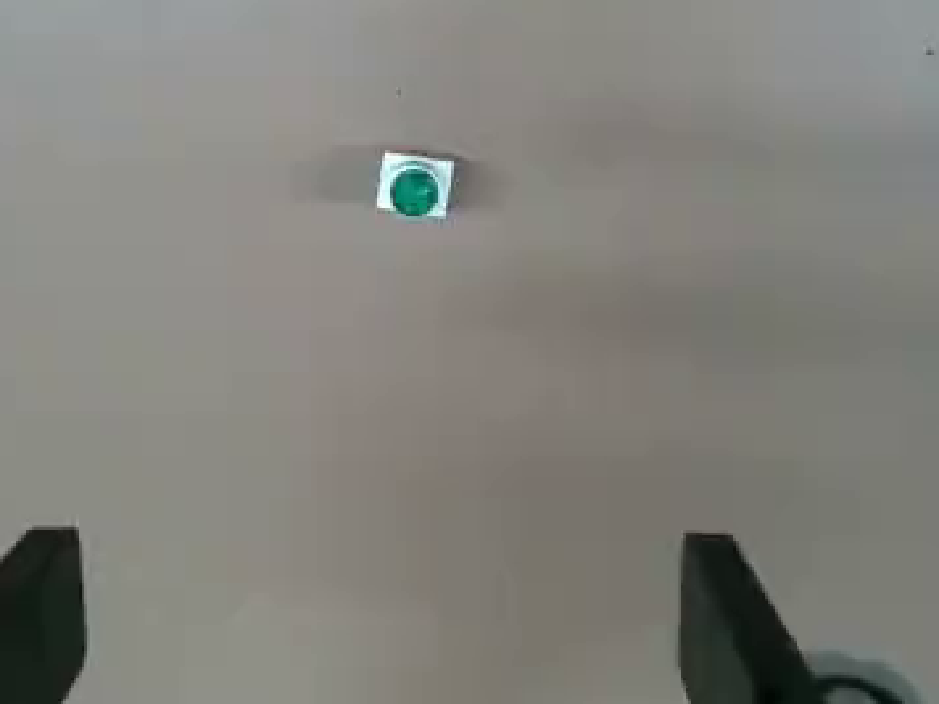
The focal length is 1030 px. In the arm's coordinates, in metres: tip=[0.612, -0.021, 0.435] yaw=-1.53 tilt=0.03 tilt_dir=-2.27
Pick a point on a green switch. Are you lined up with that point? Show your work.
Green switch: pixel (415, 185)
Where the gripper would land: (419, 212)
Error right in the image ≈ -0.001 m
Error up in the image ≈ 0.013 m
Image right, in the arm's axes = (cos(yaw), sin(yaw)) = (cos(-1.53), sin(-1.53)) = (0.041, -0.999)
Image up, in the arm's axes = (-sin(yaw), cos(yaw)) = (0.999, 0.041)
Move = error right × image right + error up × image up = -0.001 × (0.041, -0.999) + 0.013 × (0.999, 0.041) = (0.013, 0.002) m
Target = tip + move = (0.612, -0.021) + (0.013, 0.002) = (0.625, -0.019) m
Length of the move = √(0.013² + 0.002²) = 0.013 m
Lined up (within 0.02 m)? 0.013 < 0.02, so yes
